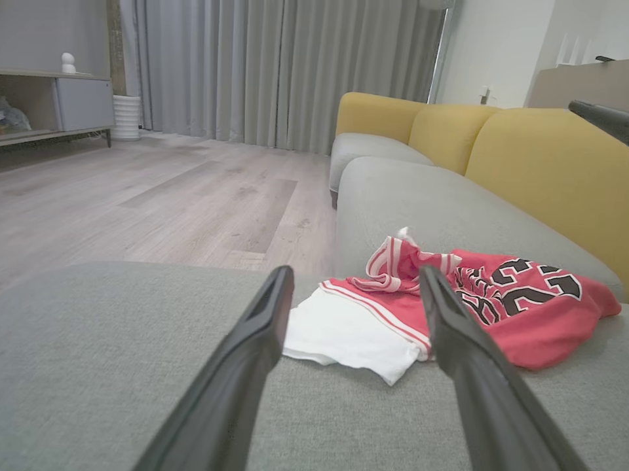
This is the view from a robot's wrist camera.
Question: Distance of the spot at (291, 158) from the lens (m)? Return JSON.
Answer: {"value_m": 3.06}

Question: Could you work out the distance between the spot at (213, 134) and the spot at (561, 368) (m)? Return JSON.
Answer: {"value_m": 3.73}

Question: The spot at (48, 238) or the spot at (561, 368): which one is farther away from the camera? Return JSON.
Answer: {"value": "spot at (48, 238)"}

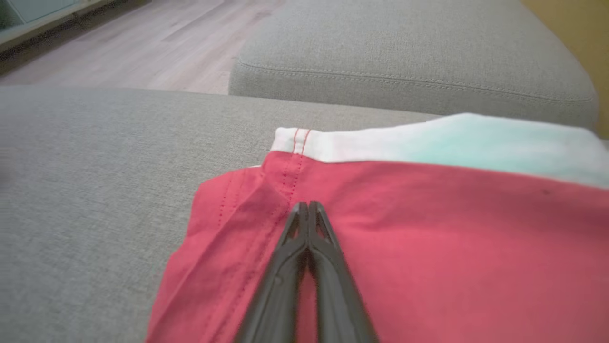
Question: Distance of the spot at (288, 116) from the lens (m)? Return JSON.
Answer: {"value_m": 0.20}

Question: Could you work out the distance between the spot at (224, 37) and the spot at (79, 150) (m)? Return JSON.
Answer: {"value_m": 1.45}

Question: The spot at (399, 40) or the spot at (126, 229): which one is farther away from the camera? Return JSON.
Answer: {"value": "spot at (399, 40)"}

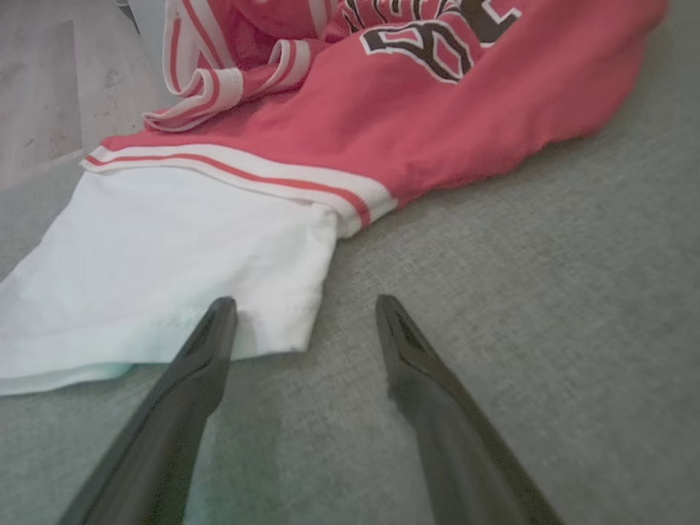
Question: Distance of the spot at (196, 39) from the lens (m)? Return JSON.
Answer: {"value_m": 0.17}

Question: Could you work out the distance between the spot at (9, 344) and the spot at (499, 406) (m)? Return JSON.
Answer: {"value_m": 0.15}

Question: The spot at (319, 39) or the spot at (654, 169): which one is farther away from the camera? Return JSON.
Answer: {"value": "spot at (319, 39)"}

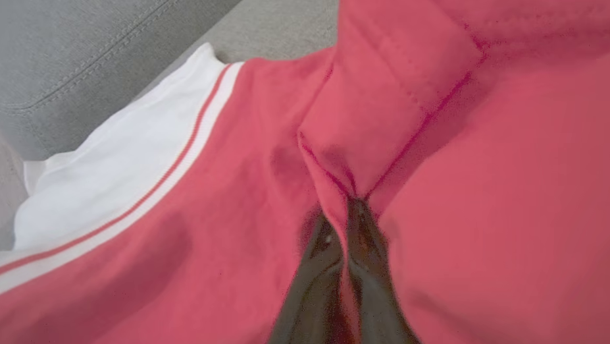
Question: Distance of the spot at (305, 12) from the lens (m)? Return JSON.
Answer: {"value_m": 0.18}

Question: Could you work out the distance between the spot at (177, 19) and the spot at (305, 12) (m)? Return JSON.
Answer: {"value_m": 0.19}

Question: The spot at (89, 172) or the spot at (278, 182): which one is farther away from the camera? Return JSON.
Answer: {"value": "spot at (89, 172)"}

